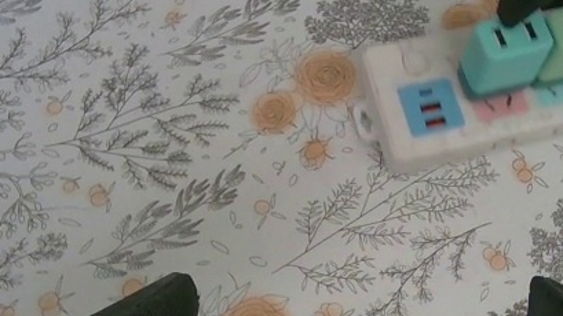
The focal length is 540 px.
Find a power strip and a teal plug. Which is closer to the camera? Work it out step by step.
Power strip: pixel (413, 69), depth: about 33.7 cm
Teal plug: pixel (503, 59), depth: about 28.8 cm
Comparison: 28.8 < 33.7
Closer to the camera: teal plug
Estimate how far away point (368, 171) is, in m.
0.345
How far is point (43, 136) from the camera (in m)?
0.337
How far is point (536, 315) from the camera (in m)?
0.142
